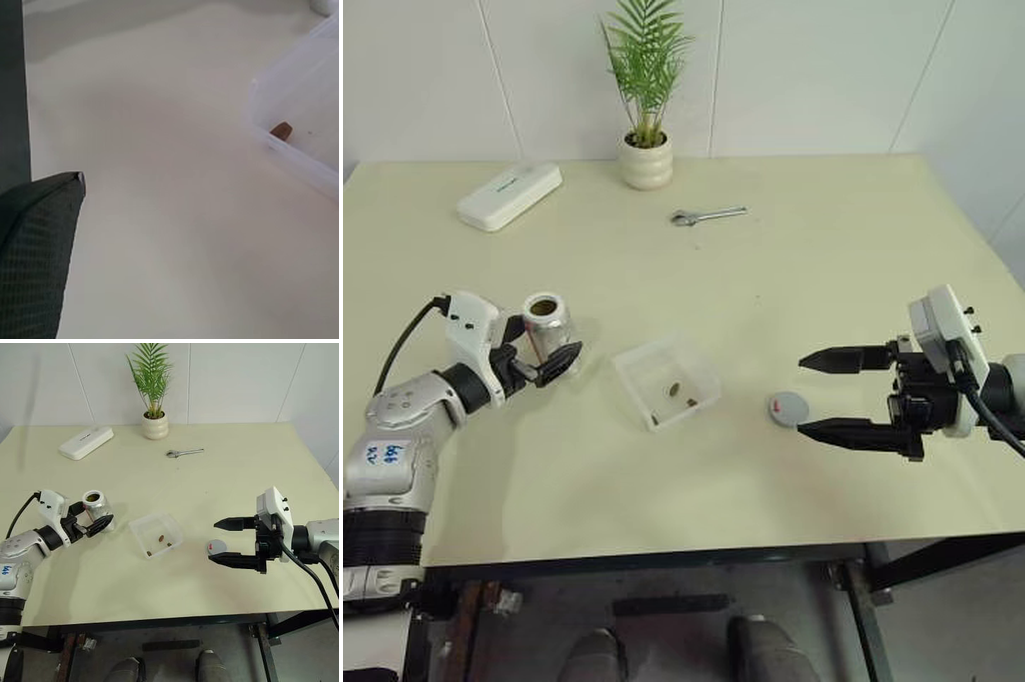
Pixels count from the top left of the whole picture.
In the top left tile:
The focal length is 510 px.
Length of the straight line joining the point at (325, 105) and the point at (176, 23) (mm)? Answer in a sentence.
Answer: In the real scene, the point at (325, 105) and the point at (176, 23) are separated by 147 millimetres, point to point.
What's the distance between the point at (293, 192) and the point at (195, 217) (mm)? Answer in a sentence.
Answer: The distance of the point at (293, 192) from the point at (195, 217) is about 55 millimetres.
Along the viewing direction, how far away is the point at (176, 23) (mm)? Answer in a sentence.
Answer: The distance between the lens and the point at (176, 23) is 390 millimetres.
